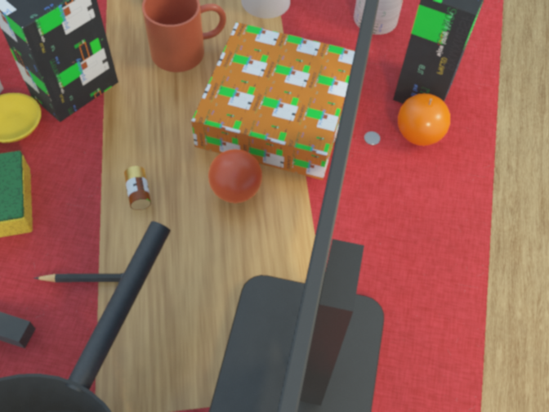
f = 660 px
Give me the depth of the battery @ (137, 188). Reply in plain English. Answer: 82.0 cm.
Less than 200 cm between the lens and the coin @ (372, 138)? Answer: Yes.
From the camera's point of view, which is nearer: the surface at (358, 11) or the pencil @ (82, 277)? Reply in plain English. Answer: The pencil @ (82, 277) is in front.
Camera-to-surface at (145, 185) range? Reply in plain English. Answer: I'd estimate 83.0 cm.
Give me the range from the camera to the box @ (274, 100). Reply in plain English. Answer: It's roughly 85.7 cm from the lens.
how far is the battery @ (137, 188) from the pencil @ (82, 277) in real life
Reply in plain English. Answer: It's about 12.6 cm.
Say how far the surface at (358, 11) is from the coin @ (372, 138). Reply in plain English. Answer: Just about 21.6 cm.
